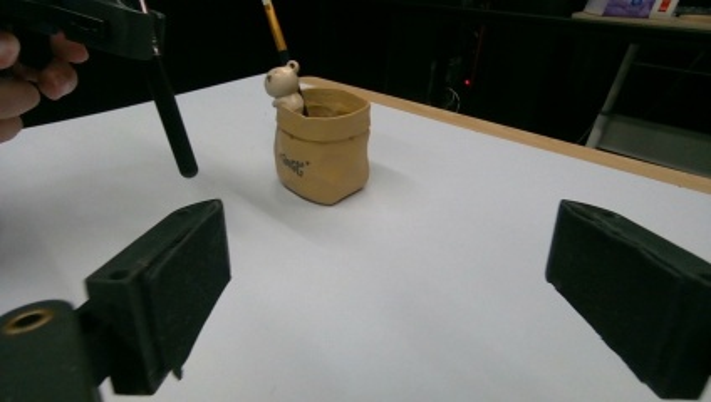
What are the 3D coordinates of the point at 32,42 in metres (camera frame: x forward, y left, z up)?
(0.205, 0.182, 0.090)

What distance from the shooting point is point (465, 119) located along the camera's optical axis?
1.737ft

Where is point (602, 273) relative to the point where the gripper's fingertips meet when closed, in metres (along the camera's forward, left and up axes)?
(-0.038, -0.042, -0.008)

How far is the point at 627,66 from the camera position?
129.0cm

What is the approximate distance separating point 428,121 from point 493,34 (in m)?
1.583

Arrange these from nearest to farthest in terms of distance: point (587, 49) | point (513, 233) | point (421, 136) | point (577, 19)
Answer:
point (513, 233), point (421, 136), point (577, 19), point (587, 49)

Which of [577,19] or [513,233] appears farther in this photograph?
[577,19]

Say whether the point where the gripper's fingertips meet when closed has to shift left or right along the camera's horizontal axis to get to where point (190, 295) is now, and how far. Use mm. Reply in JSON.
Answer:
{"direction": "left", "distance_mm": 42}

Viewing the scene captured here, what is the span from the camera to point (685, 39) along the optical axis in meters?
0.802

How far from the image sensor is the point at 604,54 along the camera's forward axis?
143.3 centimetres

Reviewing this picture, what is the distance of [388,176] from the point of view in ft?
1.131

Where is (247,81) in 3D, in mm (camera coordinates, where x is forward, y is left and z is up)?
(609, 179, 201)

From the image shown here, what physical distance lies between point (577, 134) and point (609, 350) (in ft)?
5.592

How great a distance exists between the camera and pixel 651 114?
53.05 inches

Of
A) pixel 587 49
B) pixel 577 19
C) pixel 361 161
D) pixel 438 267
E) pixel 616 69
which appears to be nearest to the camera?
pixel 438 267

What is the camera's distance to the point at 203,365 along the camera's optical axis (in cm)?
18.2

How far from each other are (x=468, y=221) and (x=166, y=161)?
29.4 centimetres

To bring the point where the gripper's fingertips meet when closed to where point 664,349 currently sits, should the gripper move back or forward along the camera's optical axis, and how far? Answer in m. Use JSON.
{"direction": "back", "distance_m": 0.051}

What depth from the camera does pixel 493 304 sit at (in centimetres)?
21.7

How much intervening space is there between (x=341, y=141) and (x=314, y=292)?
0.377 feet

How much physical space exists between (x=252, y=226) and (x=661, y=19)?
1202 millimetres

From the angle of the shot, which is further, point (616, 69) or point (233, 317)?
point (616, 69)

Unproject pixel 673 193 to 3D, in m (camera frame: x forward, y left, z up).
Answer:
(0.324, -0.285, 0.007)

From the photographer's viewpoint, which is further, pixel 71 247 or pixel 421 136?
pixel 421 136

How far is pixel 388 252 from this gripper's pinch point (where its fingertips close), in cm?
14.7

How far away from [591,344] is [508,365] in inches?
1.99

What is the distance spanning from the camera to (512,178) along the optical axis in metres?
0.345
